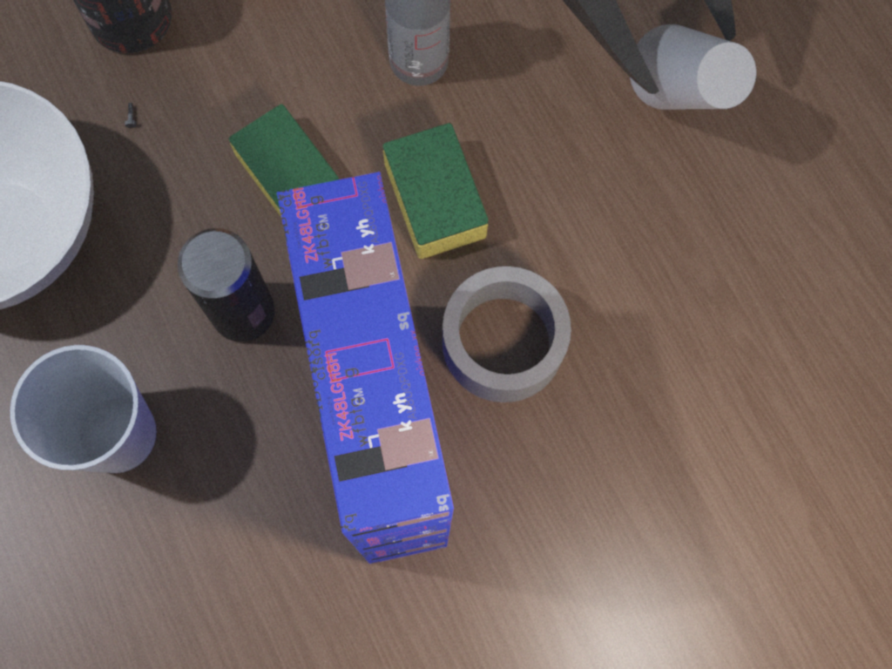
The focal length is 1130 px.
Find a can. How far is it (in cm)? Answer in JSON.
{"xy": [226, 284], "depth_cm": 80.6}
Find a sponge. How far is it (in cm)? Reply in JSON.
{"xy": [435, 190], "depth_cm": 92.7}
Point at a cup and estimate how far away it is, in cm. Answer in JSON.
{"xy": [82, 412], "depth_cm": 90.4}
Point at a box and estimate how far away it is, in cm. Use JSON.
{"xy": [367, 368], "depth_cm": 64.0}
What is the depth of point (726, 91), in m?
0.862
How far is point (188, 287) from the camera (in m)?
0.809
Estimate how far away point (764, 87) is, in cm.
99.8
